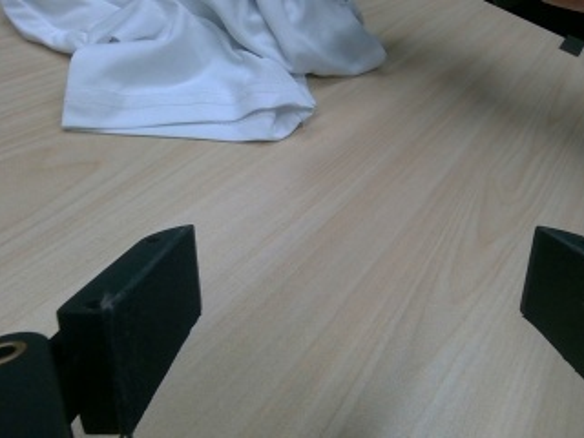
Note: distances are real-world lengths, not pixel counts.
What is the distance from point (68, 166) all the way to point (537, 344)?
0.226 meters

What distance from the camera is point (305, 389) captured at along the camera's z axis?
14.1 centimetres

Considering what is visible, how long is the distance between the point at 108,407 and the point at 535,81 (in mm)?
386

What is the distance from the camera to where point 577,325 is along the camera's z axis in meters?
0.074

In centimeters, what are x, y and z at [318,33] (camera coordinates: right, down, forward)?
(1.8, -12.5, 26.7)

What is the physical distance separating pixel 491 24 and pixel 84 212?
1.369 ft

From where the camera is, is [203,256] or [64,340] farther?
[203,256]

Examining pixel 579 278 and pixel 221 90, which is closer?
pixel 579 278

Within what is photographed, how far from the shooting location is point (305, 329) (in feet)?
0.510

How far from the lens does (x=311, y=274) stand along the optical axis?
17.2 centimetres

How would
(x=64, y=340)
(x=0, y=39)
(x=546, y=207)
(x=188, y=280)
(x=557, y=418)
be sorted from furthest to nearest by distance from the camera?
(x=0, y=39), (x=546, y=207), (x=557, y=418), (x=188, y=280), (x=64, y=340)

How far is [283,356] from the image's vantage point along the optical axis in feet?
0.483

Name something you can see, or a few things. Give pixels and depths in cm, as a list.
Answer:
- shirt [205,64]: 24.5 cm

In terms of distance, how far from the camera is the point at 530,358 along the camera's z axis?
158 millimetres

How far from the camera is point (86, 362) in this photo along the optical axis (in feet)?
0.214

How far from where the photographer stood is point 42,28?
24.7 centimetres

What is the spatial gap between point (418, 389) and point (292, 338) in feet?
0.168

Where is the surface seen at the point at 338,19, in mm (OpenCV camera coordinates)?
(32, -138, 270)
